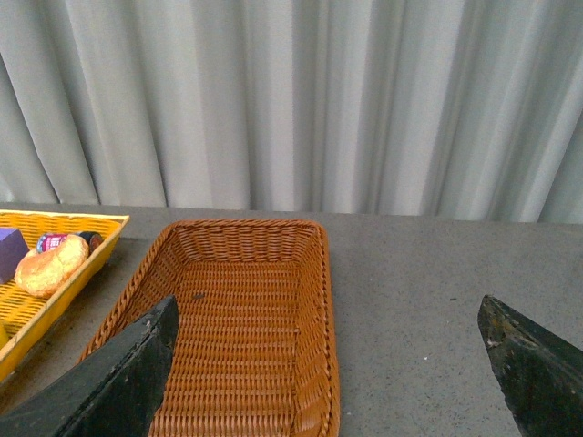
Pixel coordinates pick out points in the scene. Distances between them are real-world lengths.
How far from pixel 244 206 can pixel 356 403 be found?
465mm

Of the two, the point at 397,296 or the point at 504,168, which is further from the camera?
the point at 504,168

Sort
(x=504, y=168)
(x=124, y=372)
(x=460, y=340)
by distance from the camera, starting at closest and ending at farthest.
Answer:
(x=124, y=372) < (x=460, y=340) < (x=504, y=168)

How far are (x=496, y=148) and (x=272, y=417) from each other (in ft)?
1.872

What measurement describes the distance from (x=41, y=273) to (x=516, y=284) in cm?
66.0

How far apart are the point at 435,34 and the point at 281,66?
0.804 ft

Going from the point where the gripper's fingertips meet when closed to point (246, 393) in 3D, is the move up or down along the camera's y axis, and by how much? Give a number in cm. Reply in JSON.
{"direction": "down", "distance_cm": 14.9}

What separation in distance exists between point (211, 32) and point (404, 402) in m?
0.573

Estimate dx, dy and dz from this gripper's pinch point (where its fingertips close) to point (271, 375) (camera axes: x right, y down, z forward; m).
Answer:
(-0.030, 0.139, 0.281)

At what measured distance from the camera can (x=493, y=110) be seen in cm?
61.1

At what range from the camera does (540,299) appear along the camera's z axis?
50.2cm

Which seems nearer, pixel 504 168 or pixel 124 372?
pixel 124 372

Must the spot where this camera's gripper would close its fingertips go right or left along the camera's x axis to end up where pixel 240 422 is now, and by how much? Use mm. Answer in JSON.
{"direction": "left", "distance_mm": 56}

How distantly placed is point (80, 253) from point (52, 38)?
38.6cm

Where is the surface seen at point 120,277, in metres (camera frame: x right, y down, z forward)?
(-0.259, 0.082, 0.546)

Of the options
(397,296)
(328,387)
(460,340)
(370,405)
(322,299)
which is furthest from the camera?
(397,296)

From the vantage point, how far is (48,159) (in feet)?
2.245

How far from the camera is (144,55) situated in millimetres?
607

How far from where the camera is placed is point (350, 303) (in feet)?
1.617

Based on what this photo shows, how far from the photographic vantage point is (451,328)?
45.6cm

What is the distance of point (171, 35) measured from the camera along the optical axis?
0.575 metres

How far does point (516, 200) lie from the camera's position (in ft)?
2.272

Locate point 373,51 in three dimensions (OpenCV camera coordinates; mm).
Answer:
(131, -274, 576)

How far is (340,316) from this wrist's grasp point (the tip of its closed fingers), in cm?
38.7

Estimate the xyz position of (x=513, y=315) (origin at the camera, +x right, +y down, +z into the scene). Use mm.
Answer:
(54, 23, 88)

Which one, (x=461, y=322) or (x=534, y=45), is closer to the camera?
(x=461, y=322)

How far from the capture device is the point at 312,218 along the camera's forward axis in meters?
0.712
